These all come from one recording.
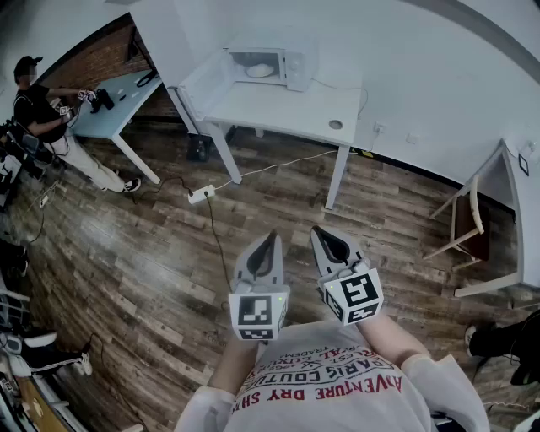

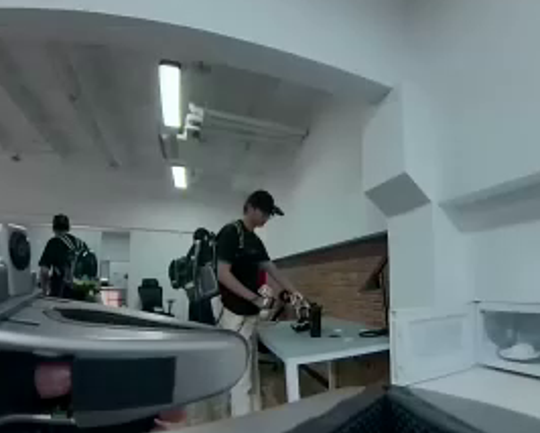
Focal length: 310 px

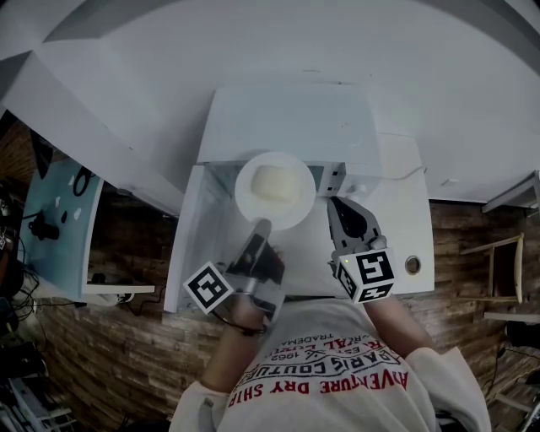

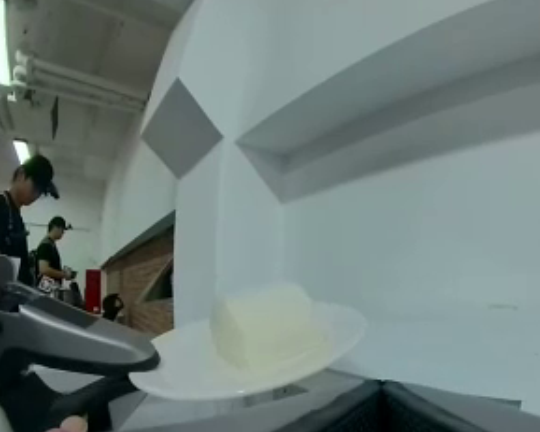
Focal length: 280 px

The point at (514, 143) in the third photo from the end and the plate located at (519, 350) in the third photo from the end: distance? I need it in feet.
2.7
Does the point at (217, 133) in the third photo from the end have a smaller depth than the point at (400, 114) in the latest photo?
no
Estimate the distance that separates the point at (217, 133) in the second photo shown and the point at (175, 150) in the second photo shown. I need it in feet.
3.8
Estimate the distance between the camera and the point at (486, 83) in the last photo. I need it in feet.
1.3
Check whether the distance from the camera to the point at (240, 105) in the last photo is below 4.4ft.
yes
